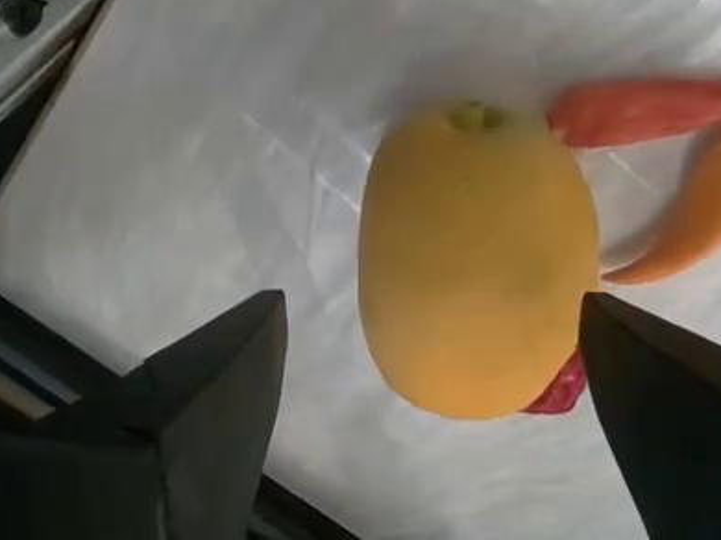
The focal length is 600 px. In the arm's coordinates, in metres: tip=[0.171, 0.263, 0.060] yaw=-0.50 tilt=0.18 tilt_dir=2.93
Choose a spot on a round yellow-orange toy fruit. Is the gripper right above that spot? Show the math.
Round yellow-orange toy fruit: at (477, 259)
Where the gripper would land: (446, 290)
Gap right in the picture ≈ 0.006 m
Gap up in the picture ≈ 0.006 m
Picture right, in the arm's axes = (cos(yaw), sin(yaw)) = (cos(-0.50), sin(-0.50)) = (0.878, -0.479)
Picture up, in the arm's axes = (-sin(yaw), cos(yaw)) = (0.479, 0.878)
Move = gap right * picture right + gap up * picture up = 0.006 * (0.878, -0.479) + 0.006 * (0.479, 0.878) = (0.008, 0.002) m
Goal = tip + move = (0.171, 0.263) + (0.008, 0.002) = (0.179, 0.265) m
Length of the move = sqrt(0.008^2 + 0.002^2) = 0.008 m
Lined up (within 0.02 m)? 0.008 < 0.02, so yes
